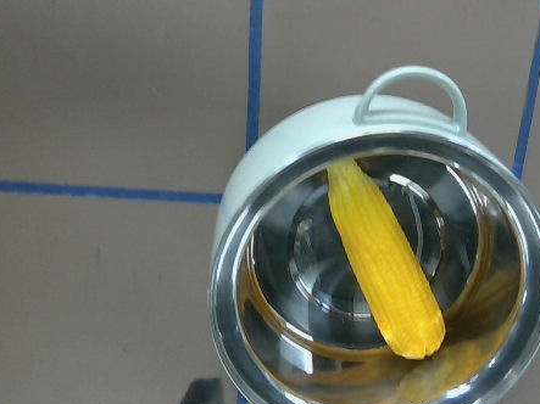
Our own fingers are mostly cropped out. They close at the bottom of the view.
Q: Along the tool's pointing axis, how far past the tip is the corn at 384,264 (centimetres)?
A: 26.0 cm more.
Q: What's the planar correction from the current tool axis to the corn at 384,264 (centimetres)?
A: Move the gripper 1.6 cm right and 2.8 cm down.
